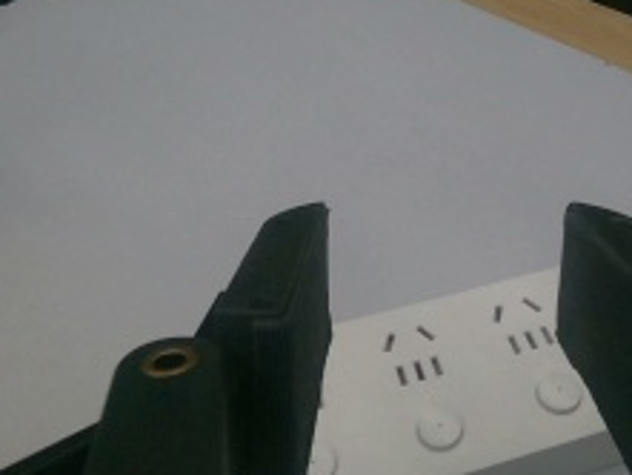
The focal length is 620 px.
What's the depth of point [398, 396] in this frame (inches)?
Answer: 8.3 inches
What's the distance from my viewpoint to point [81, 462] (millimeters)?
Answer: 69 millimeters
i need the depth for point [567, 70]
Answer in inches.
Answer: 14.9 inches
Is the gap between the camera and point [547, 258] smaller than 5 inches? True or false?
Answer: false
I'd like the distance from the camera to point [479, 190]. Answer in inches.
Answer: 12.4 inches
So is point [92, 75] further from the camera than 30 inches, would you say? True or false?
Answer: false
